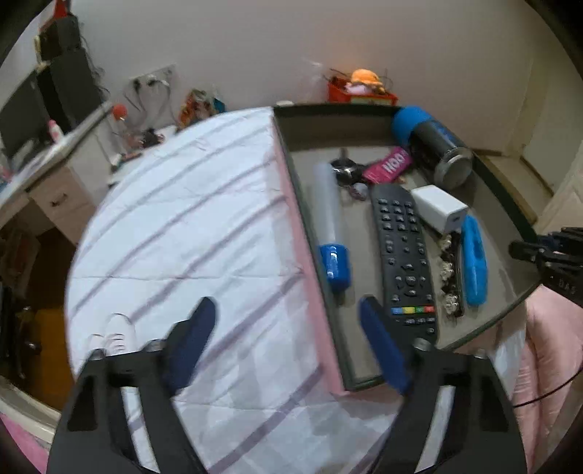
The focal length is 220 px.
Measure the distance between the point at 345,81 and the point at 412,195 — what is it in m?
1.113

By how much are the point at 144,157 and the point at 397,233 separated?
1.043 m

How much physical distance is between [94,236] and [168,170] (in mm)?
134

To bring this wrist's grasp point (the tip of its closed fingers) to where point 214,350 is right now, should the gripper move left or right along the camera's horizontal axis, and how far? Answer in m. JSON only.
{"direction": "left", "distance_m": 0.051}

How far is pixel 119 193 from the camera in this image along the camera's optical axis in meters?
0.248

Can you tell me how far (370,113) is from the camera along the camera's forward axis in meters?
0.255

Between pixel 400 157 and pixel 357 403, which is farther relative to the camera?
pixel 400 157

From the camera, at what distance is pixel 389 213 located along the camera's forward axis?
18.0 centimetres

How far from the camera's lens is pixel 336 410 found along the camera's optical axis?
4.45 inches

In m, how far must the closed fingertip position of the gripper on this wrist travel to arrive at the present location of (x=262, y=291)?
0.043

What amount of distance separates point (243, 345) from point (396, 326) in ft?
0.343

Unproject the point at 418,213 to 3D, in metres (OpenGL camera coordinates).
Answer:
(0.131, 0.026, -0.195)

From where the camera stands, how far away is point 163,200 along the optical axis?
232 mm

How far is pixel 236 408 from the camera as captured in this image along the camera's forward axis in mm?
115

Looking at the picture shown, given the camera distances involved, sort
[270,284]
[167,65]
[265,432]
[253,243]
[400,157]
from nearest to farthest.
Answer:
[265,432] → [270,284] → [253,243] → [400,157] → [167,65]

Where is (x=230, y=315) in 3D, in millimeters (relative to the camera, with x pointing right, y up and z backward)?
(-42, -56, -156)

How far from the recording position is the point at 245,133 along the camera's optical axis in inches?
12.28

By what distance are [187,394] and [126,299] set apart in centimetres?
10.1

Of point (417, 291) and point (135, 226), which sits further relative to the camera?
point (135, 226)

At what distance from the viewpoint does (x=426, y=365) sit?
0.190 ft

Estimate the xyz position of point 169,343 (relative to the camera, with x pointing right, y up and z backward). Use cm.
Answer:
(-4.4, -3.8, -6.9)

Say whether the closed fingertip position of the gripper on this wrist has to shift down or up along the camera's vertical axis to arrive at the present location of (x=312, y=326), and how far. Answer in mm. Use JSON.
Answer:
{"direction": "down", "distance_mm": 26}

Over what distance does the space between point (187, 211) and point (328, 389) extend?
0.209 metres

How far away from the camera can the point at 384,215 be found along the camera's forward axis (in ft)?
0.578

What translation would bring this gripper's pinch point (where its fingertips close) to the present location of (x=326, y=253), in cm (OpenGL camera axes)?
(2.8, 2.6, -2.5)

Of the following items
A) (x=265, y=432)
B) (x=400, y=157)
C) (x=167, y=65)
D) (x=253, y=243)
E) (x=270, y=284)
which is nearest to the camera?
(x=265, y=432)
